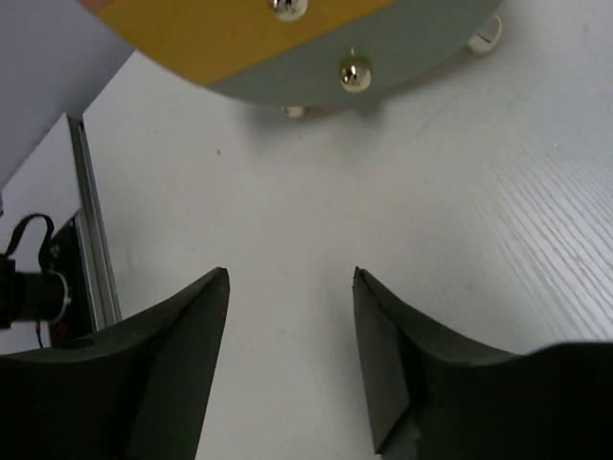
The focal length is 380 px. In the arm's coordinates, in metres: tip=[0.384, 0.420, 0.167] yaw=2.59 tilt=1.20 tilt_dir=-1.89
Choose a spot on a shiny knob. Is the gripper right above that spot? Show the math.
Shiny knob: pixel (356, 72)
Going straight down, the gripper lands at: (400, 301)
Error right in the picture ~ 0.001 m
Error up in the picture ~ 0.143 m
Picture right, in the arm's axes = (cos(yaw), sin(yaw)) = (cos(2.59), sin(2.59)) = (-0.852, 0.524)
Picture up, in the arm's axes = (-sin(yaw), cos(yaw)) = (-0.524, -0.852)
Move = error right * picture right + error up * picture up = 0.001 * (-0.852, 0.524) + 0.143 * (-0.524, -0.852) = (-0.076, -0.121) m
Goal = tip + move = (0.384, 0.420) + (-0.076, -0.121) = (0.308, 0.299) m
Distance to move = sqrt((-0.076)**2 + (-0.121)**2) = 0.143 m
Lined up (within 0.02 m)? 0.143 >= 0.02, so no
